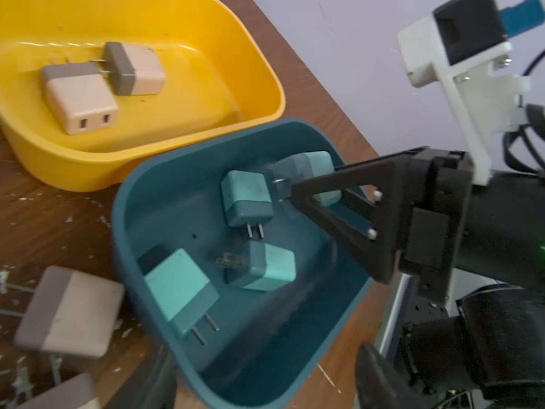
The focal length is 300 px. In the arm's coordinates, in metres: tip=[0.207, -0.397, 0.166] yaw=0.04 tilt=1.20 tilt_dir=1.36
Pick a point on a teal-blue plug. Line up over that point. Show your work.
Teal-blue plug: pixel (184, 290)
Going straight down, the gripper lands at: (136, 388)
Offset right in the picture ≈ 0.011 m
Offset up in the picture ≈ 0.051 m
Picture right, in the arm's axes = (cos(yaw), sin(yaw)) = (cos(0.04), sin(0.04)) = (0.999, 0.040)
Picture up, in the arm's axes = (-sin(yaw), cos(yaw)) = (-0.040, 0.999)
Move = offset right * picture right + offset up * picture up = 0.011 * (0.999, 0.040) + 0.051 * (-0.040, 0.999) = (0.009, 0.051) m
Target = tip + move = (0.207, -0.397) + (0.009, 0.051) = (0.216, -0.346) m
Length of the move = sqrt(0.009^2 + 0.051^2) = 0.052 m
Lined up to begin with (within 0.02 m)? 0.052 >= 0.02, so no
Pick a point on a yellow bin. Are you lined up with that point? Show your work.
Yellow bin: pixel (33, 13)
Going straight down, the gripper lands at: (136, 388)
Offset right in the picture ≈ -0.146 m
Offset up in the picture ≈ 0.224 m
Picture right, in the arm's axes = (cos(yaw), sin(yaw)) = (cos(0.04), sin(0.04)) = (0.999, 0.040)
Picture up, in the arm's axes = (-sin(yaw), cos(yaw)) = (-0.040, 0.999)
Move = offset right * picture right + offset up * picture up = -0.146 * (0.999, 0.040) + 0.224 * (-0.040, 0.999) = (-0.155, 0.218) m
Target = tip + move = (0.207, -0.397) + (-0.155, 0.218) = (0.052, -0.179) m
Length of the move = sqrt((-0.155)^2 + 0.218^2) = 0.267 m
Lined up (within 0.02 m)? 0.267 >= 0.02, so no
